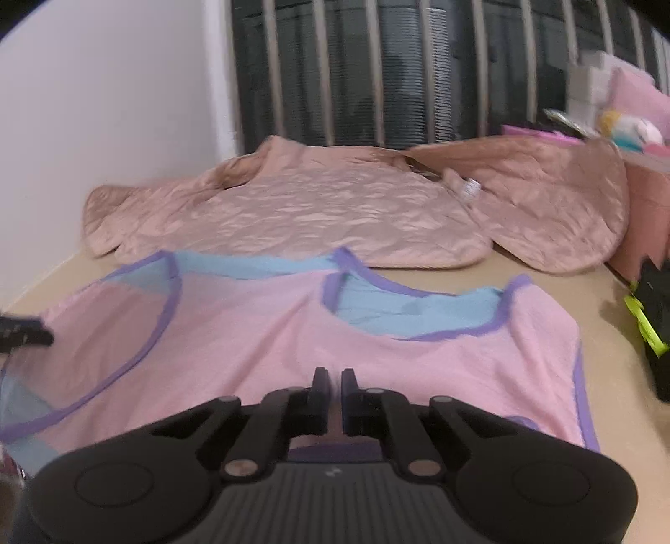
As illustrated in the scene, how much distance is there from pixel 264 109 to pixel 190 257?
0.686 metres

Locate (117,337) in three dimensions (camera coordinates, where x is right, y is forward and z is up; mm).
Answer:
(-192, 223, -31)

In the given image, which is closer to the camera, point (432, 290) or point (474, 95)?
point (432, 290)

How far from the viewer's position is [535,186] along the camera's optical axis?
16.15 inches

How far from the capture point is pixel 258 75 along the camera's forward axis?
28.13 inches

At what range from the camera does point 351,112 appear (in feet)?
2.356

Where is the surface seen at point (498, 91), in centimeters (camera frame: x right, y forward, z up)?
(41.2, 57.1, 53.5)

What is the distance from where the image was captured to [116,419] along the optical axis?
0.151m

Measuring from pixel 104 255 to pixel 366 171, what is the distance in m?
0.542

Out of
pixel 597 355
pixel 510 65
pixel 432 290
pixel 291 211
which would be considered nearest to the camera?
pixel 597 355

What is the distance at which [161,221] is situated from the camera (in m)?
0.445

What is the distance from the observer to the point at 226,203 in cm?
49.7

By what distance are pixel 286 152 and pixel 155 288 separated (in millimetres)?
553

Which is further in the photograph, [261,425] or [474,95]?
[474,95]

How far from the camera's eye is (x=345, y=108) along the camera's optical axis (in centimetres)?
71.6

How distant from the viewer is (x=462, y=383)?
6.25 inches

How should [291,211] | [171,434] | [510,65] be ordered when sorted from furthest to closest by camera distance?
[510,65]
[291,211]
[171,434]

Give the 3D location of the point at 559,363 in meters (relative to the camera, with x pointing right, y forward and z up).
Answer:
(0.143, 0.160, -0.039)

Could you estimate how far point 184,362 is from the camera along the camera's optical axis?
0.192m

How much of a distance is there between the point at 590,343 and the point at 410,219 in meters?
0.259

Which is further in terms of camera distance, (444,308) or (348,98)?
(348,98)

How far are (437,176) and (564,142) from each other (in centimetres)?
27.6

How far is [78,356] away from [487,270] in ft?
1.293
